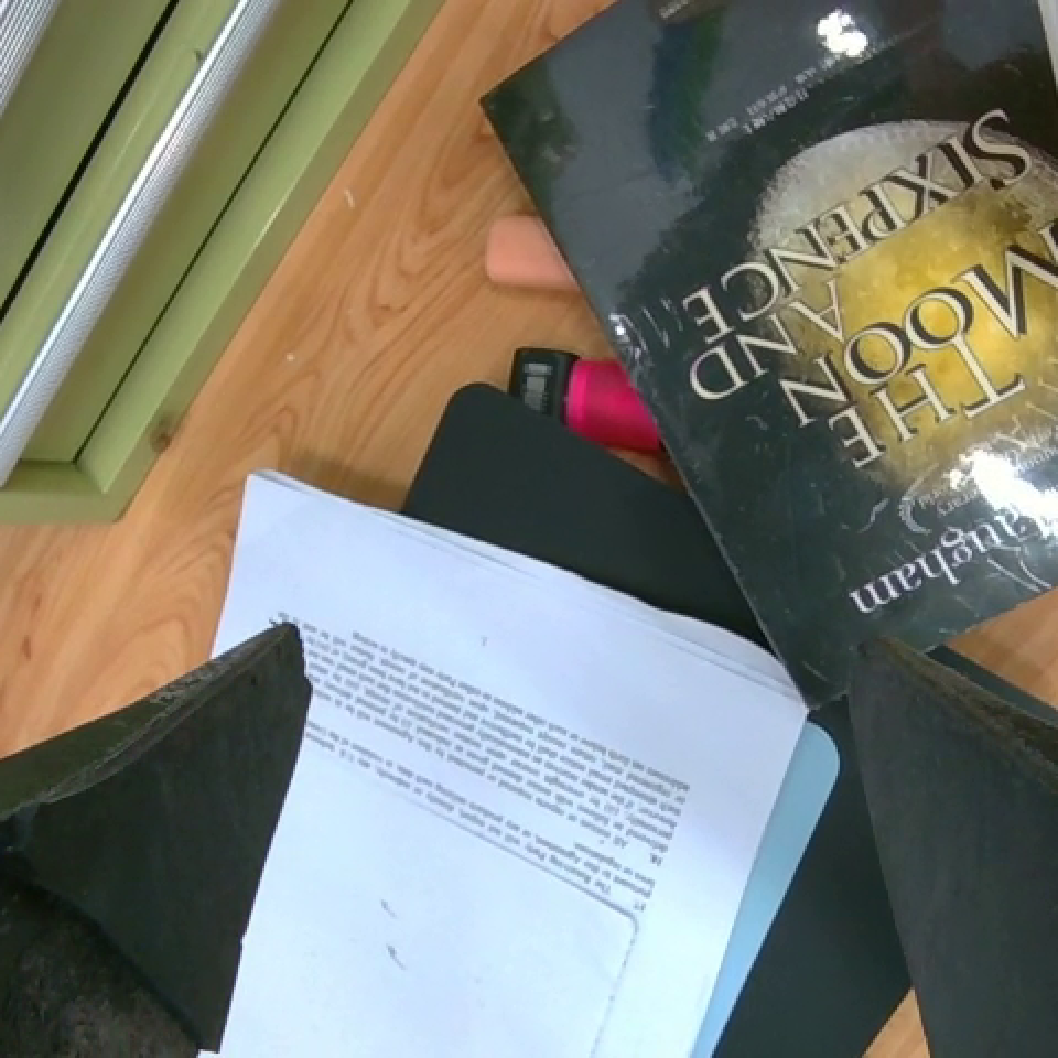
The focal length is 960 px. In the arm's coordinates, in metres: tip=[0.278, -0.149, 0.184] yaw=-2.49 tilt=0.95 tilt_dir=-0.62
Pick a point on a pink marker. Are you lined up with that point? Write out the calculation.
Pink marker: pixel (605, 404)
Where the gripper would land if it went straight down: (747, 601)
Offset right in the image ~ -0.053 m
Offset up in the image ~ 0.061 m
Image right, in the arm's axes = (cos(yaw), sin(yaw)) = (cos(-2.49), sin(-2.49)) = (-0.795, -0.606)
Image up, in the arm's axes = (-sin(yaw), cos(yaw)) = (0.606, -0.795)
Move = offset right * image right + offset up * image up = -0.053 * (-0.795, -0.606) + 0.061 * (0.606, -0.795) = (0.079, -0.016) m
Goal = tip + move = (0.278, -0.149) + (0.079, -0.016) = (0.357, -0.165) m
Length of the move = sqrt(0.079**2 + (-0.016)**2) = 0.081 m
Lined up (within 0.02 m)? 0.081 >= 0.02, so no
